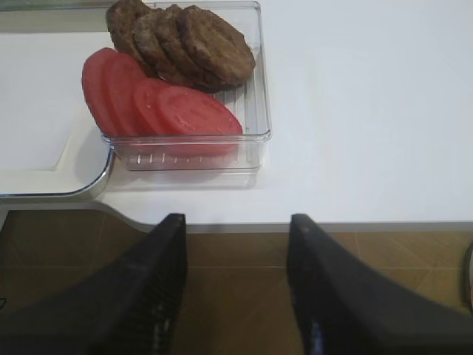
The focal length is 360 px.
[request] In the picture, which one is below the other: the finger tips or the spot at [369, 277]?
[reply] the spot at [369, 277]
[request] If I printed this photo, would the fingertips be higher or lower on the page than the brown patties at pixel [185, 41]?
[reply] lower
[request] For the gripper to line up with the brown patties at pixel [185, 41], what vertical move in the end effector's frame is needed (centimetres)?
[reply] 5.2 cm up
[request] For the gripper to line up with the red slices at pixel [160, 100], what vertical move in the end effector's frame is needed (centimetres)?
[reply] 0.8 cm up
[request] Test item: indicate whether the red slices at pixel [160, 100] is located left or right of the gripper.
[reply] left
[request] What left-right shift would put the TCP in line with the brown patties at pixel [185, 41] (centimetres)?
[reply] 4.6 cm left
